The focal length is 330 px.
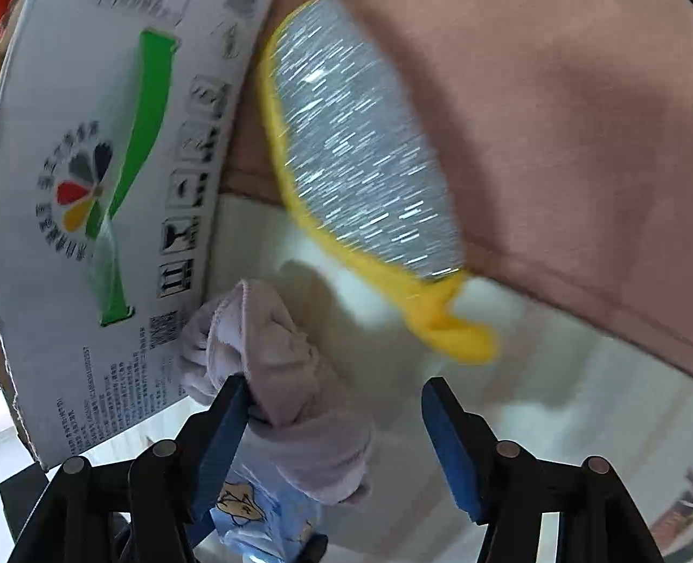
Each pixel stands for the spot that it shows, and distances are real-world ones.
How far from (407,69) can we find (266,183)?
0.231 ft

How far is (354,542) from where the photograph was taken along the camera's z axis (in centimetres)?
14.5

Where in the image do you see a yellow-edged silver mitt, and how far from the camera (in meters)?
[360,163], 0.106 meters

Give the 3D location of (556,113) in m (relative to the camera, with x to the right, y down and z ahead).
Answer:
(0.067, -0.054, 0.080)

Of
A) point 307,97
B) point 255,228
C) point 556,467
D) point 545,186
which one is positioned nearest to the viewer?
point 556,467

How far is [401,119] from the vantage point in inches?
3.92

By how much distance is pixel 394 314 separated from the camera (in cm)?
11.5

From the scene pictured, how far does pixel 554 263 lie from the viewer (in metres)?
0.09

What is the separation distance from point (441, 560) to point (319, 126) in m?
0.21

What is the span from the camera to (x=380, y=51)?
99 millimetres

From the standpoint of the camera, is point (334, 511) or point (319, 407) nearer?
point (319, 407)

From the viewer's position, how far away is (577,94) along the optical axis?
75 millimetres

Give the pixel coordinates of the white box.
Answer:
(110, 200)

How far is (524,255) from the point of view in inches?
3.69

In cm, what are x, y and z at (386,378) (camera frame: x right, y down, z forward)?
(1.5, 3.6, 12.0)

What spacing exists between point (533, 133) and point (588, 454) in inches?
4.63

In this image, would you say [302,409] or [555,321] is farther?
[302,409]

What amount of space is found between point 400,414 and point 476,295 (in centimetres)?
5.5

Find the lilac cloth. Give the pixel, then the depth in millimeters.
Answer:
(293, 390), 112 millimeters

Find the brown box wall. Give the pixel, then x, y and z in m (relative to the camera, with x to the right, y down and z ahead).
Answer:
(579,119), at (0.075, -0.052, 0.077)

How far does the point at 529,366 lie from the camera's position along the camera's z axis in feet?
0.32
